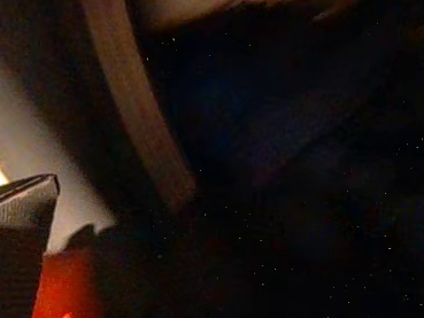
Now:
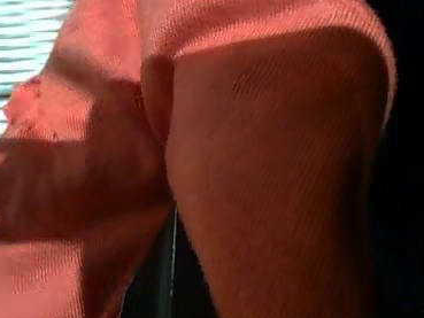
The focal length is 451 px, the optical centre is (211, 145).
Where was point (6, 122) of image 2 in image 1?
out of view
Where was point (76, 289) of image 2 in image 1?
out of view
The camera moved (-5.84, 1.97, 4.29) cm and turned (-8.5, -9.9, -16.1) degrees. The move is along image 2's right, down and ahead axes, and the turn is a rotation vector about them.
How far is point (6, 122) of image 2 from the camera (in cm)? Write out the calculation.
Same point in image 1: out of view, so can't triangulate
Depth ≈ 13.9 cm
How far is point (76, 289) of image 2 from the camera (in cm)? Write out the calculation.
Same point in image 1: out of view, so can't triangulate
Depth ≈ 12.6 cm
